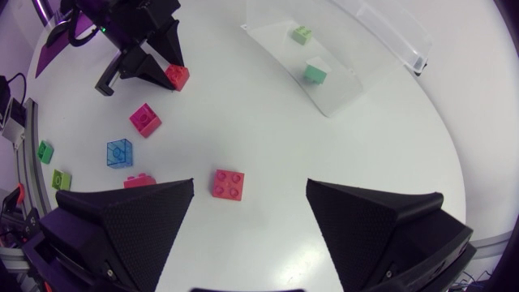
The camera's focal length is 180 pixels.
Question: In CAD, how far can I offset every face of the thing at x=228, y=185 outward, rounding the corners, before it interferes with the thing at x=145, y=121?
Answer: 100mm

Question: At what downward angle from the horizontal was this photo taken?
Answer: 69 degrees

